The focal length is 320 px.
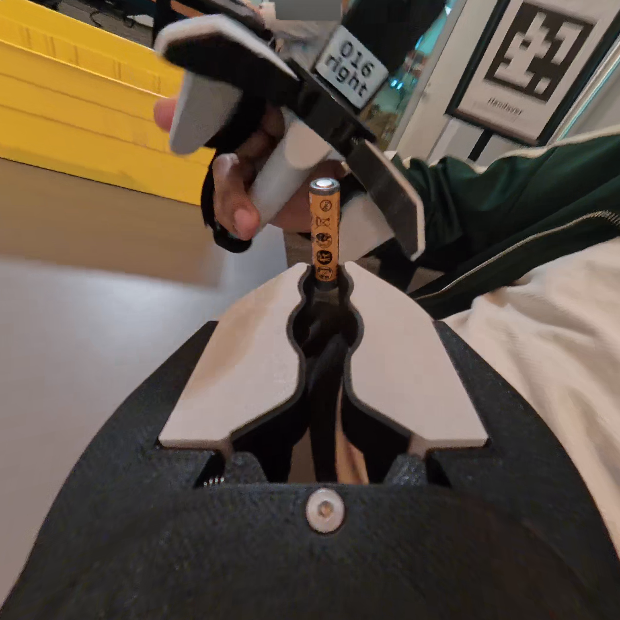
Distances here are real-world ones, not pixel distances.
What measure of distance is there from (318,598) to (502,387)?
5.5cm

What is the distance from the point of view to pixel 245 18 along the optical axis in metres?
1.297

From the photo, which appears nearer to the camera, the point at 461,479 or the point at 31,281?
the point at 461,479

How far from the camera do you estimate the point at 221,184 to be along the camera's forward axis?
0.188 meters

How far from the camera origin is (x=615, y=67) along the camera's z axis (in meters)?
1.905

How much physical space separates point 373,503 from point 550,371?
0.213 m

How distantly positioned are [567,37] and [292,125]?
0.829 m

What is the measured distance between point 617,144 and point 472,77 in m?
0.584

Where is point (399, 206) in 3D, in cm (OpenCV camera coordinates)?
(4.1, -4.7, 14.0)

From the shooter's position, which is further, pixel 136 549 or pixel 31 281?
pixel 31 281

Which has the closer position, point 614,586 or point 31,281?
point 614,586

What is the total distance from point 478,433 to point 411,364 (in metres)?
0.021

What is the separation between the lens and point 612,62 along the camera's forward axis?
6.240 ft

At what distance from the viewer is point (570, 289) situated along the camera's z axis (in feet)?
0.784

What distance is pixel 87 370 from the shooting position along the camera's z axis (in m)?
0.196

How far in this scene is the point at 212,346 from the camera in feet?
0.292

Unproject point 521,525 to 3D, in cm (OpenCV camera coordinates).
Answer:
(3.4, 3.4, 5.1)

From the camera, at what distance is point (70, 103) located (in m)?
0.280

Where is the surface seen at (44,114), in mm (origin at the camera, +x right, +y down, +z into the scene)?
(-227, -170, 285)

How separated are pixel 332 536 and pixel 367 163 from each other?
0.161m

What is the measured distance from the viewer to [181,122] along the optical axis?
0.136 metres
